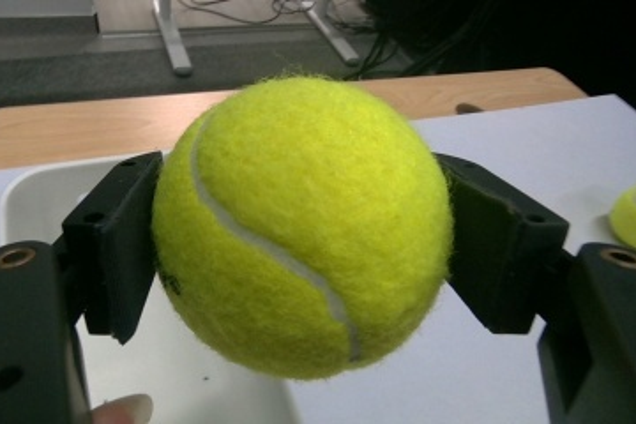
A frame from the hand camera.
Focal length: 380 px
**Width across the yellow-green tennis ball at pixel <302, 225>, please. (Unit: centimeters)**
Around 5.3 centimeters across.

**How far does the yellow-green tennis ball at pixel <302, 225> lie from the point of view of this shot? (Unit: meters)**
Around 0.055 meters.

